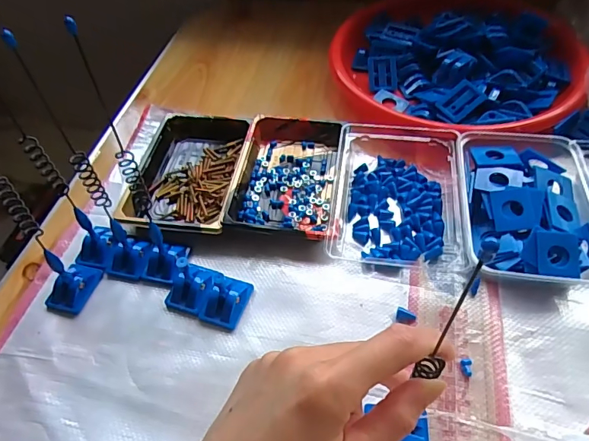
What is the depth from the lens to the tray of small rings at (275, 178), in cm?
45.6
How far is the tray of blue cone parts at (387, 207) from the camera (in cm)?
43.2
